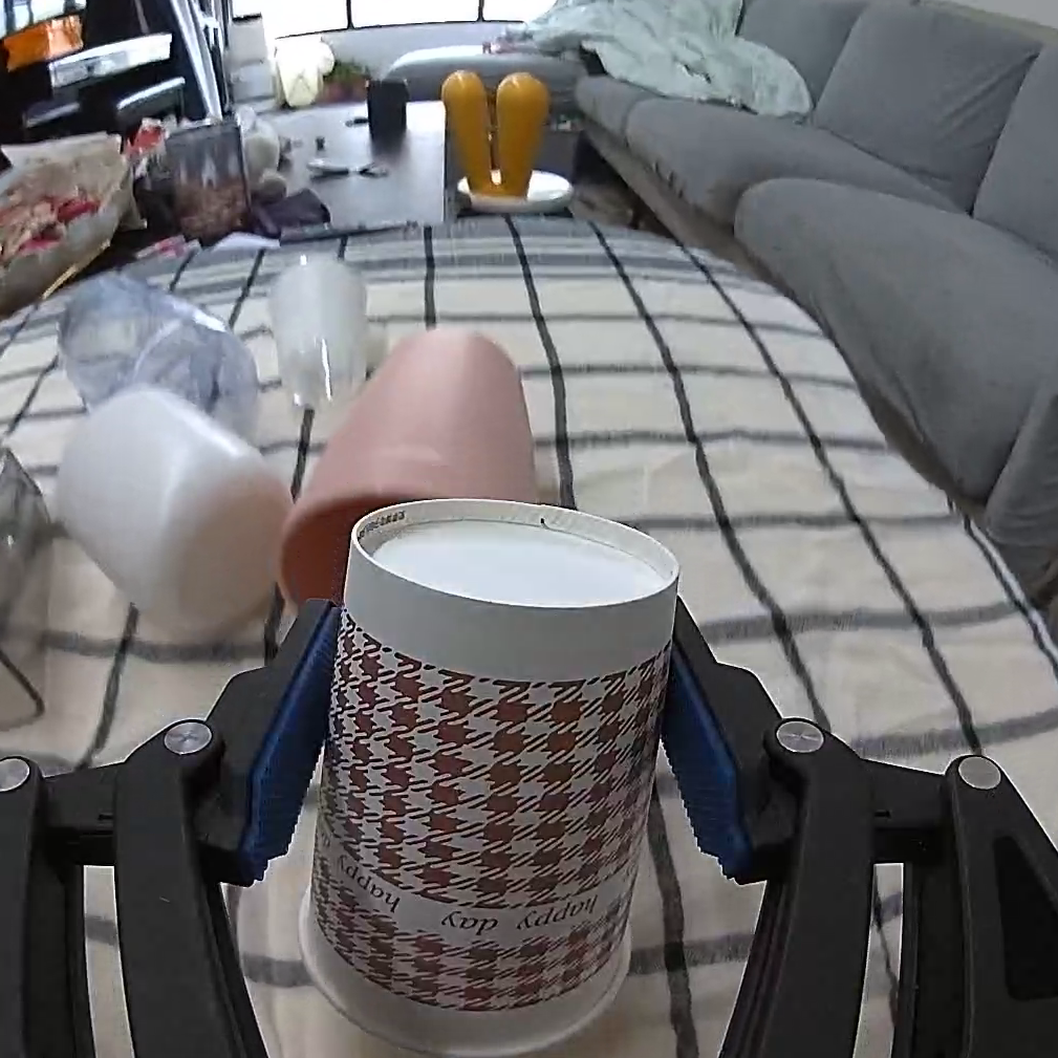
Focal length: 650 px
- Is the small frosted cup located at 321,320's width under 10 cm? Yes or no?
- yes
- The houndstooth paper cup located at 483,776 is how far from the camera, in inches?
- about 2.9 in
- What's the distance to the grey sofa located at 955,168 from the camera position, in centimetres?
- about 107.0 cm
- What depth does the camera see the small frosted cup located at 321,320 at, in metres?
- about 0.284 m
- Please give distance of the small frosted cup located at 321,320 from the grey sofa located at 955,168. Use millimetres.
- about 1479 mm
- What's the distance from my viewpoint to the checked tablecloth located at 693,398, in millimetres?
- about 300 mm
